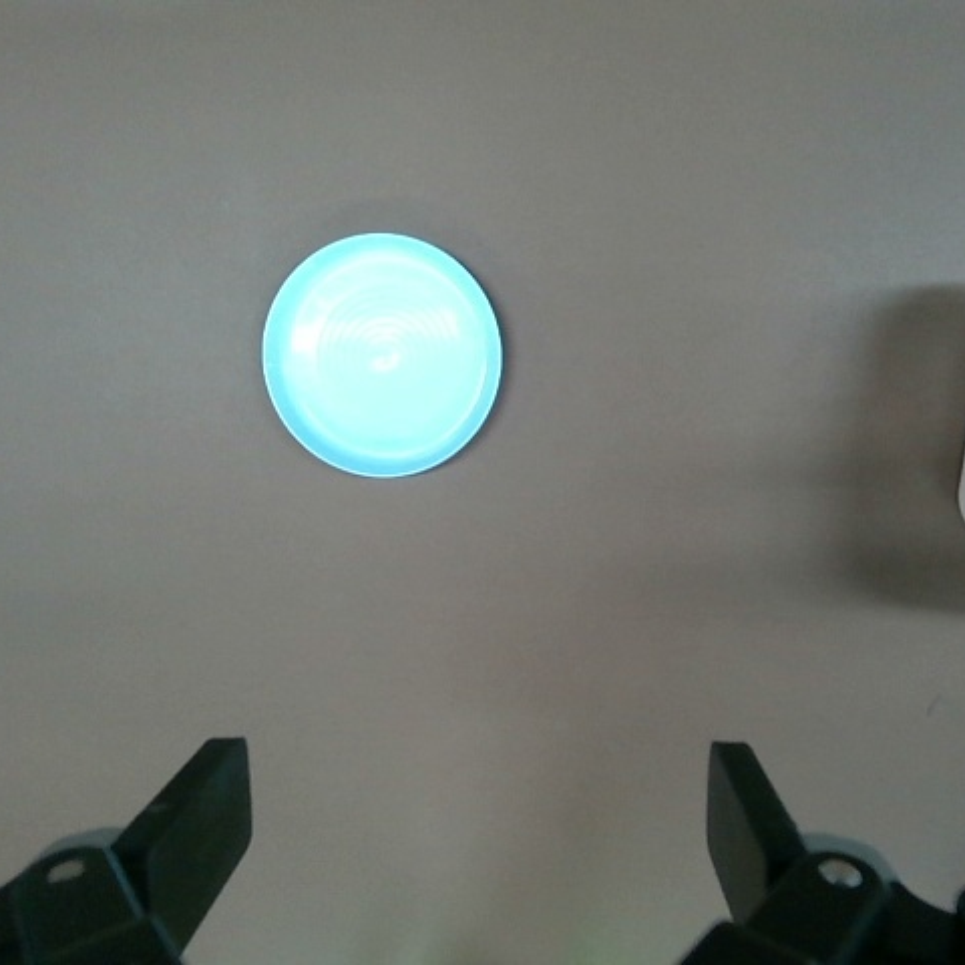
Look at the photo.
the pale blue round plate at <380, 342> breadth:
0.185 m
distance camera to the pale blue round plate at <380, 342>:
0.606 m
